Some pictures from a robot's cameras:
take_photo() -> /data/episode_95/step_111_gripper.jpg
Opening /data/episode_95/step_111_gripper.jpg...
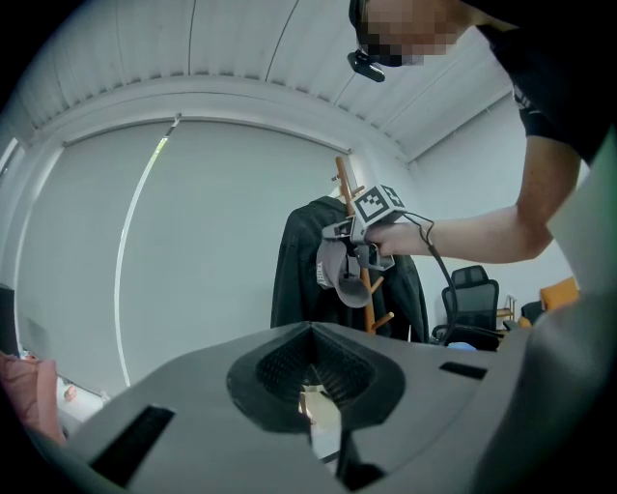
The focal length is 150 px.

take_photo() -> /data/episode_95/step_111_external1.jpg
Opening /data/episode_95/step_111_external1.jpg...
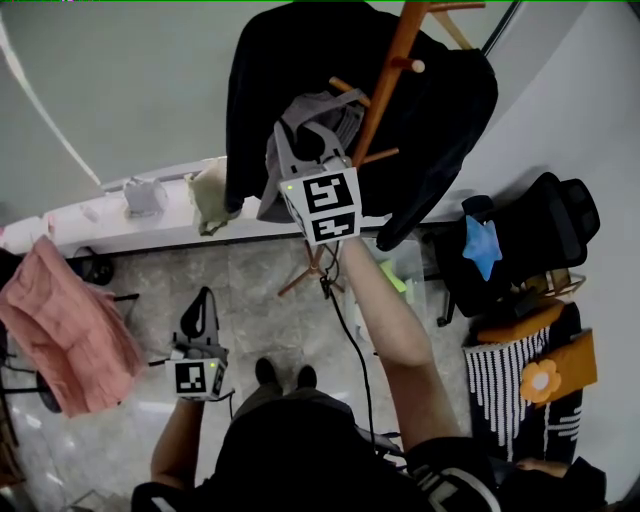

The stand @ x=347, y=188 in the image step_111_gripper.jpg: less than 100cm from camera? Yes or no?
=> yes
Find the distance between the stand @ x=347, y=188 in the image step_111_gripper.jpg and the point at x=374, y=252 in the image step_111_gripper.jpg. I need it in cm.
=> 38.6
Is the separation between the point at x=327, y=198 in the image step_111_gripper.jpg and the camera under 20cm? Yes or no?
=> no
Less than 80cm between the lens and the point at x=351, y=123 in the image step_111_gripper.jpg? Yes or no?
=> no
